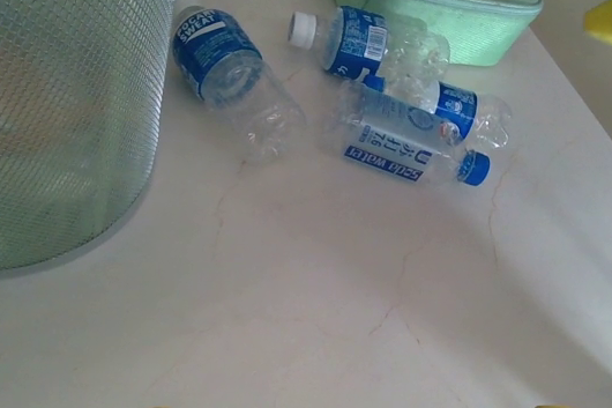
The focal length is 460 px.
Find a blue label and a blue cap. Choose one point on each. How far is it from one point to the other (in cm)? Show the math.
Blue label: at (362, 49), depth ≈ 43.3 cm
Blue cap: at (475, 169), depth ≈ 44.0 cm
Gap in the image plane ≈ 15.8 cm
Depth gap = 44.0 - 43.3 = 0.7 cm
Straight-line distance = √(gap in the image plane² + depth gap²) = √(15.8² + 0.7²) = 15.8 cm
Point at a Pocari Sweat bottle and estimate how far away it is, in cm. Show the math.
Position in the image: (225, 71)
Edge pixels: (198, 96), (259, 51)
Apparent size = √((259 - 198)² + (96 - 51)²) = 76 px
Physical size ≈ 6.3 cm
Distance from the camera = focal length · physical size / apparent size = 460 · 6.3 / 76 = 38.1 cm
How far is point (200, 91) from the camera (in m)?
0.374
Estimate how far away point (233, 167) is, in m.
0.387
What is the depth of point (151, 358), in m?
0.303
